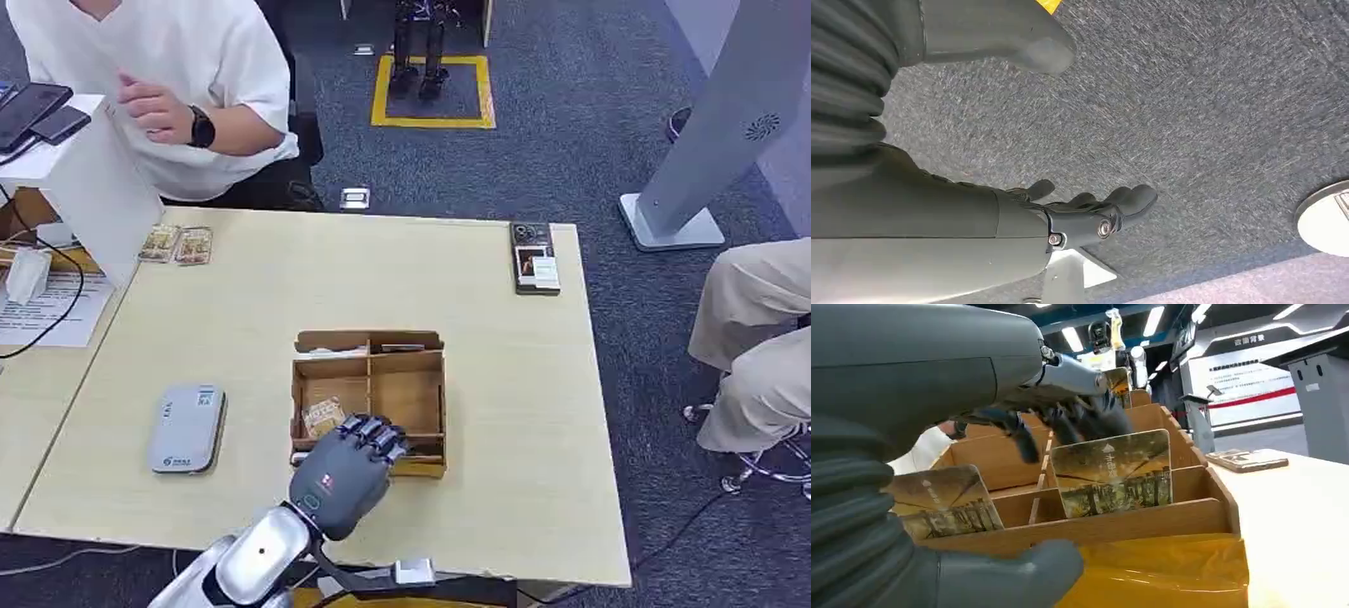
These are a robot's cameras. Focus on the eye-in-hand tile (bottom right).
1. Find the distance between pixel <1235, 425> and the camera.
about 4.13 metres
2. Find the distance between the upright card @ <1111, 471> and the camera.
about 0.13 metres
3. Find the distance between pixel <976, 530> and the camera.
about 0.15 metres
